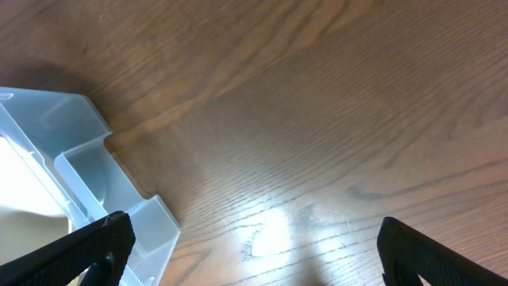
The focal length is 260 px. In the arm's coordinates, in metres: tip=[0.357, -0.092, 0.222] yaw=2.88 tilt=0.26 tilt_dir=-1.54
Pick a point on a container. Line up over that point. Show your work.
Container: at (55, 130)
Spot straight below the gripper: (266, 136)
Error right in the image ~ -0.224 m
Error up in the image ~ 0.012 m
Image right, in the arm's axes = (cos(yaw), sin(yaw)) = (cos(2.88), sin(2.88)) = (-0.966, 0.259)
Image up, in the arm's axes = (-sin(yaw), cos(yaw)) = (-0.259, -0.966)
Move = error right * image right + error up * image up = -0.224 * (-0.966, 0.259) + 0.012 * (-0.259, -0.966) = (0.213, -0.070) m
Goal = tip + move = (0.357, -0.092) + (0.213, -0.070) = (0.570, -0.162) m
Distance to move = sqrt(0.213**2 + (-0.070)**2) = 0.224 m
Already lined up (within 0.02 m)? 0.224 >= 0.02, so no
